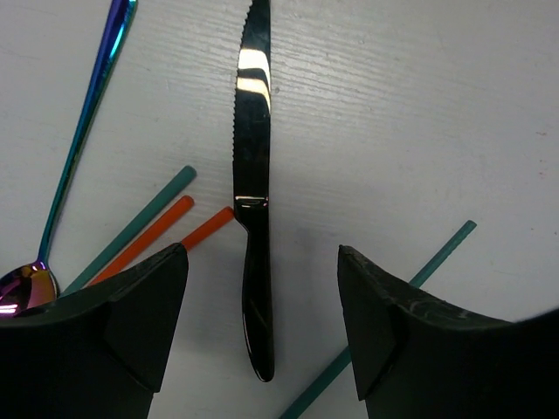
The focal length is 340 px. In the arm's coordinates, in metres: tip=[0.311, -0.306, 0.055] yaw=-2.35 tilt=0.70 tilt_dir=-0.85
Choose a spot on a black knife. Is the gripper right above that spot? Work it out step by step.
Black knife: pixel (251, 130)
Where the gripper would land: (259, 229)
Offset right in the image ≈ -0.005 m
Offset up in the image ≈ 0.053 m
Image right, in the arm's axes = (cos(yaw), sin(yaw)) = (cos(-2.35), sin(-2.35)) = (-0.703, -0.711)
Image up, in the arm's axes = (-sin(yaw), cos(yaw)) = (0.711, -0.703)
Move = offset right × image right + offset up × image up = -0.005 × (-0.703, -0.711) + 0.053 × (0.711, -0.703) = (0.041, -0.034) m
Target = tip + move = (0.311, -0.306) + (0.041, -0.034) = (0.352, -0.340) m
Distance to move = √(0.041² + (-0.034)²) = 0.053 m
Lined up (within 0.02 m)? 0.053 ≥ 0.02, so no
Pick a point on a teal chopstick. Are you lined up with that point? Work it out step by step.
Teal chopstick: pixel (185, 176)
Where the gripper would land: (259, 229)
Offset right in the image ≈ -0.039 m
Offset up in the image ≈ 0.030 m
Image right, in the arm's axes = (cos(yaw), sin(yaw)) = (cos(-2.35), sin(-2.35)) = (-0.703, -0.711)
Image up, in the arm's axes = (-sin(yaw), cos(yaw)) = (0.711, -0.703)
Move = offset right × image right + offset up × image up = -0.039 × (-0.703, -0.711) + 0.030 × (0.711, -0.703) = (0.049, 0.007) m
Target = tip + move = (0.311, -0.306) + (0.049, 0.007) = (0.360, -0.299) m
Distance to move = √(0.049² + 0.007²) = 0.049 m
Lined up (within 0.02 m)? 0.049 ≥ 0.02, so no
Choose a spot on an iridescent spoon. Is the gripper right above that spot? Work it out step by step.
Iridescent spoon: pixel (30, 285)
Where the gripper would land: (259, 229)
Offset right in the image ≈ -0.128 m
Offset up in the image ≈ -0.030 m
Image right, in the arm's axes = (cos(yaw), sin(yaw)) = (cos(-2.35), sin(-2.35)) = (-0.703, -0.711)
Image up, in the arm's axes = (-sin(yaw), cos(yaw)) = (0.711, -0.703)
Move = offset right × image right + offset up × image up = -0.128 × (-0.703, -0.711) + (-0.030) × (0.711, -0.703) = (0.069, 0.112) m
Target = tip + move = (0.311, -0.306) + (0.069, 0.112) = (0.380, -0.194) m
Distance to move = √(0.069² + 0.112²) = 0.132 m
Lined up (within 0.02 m)? 0.132 ≥ 0.02, so no
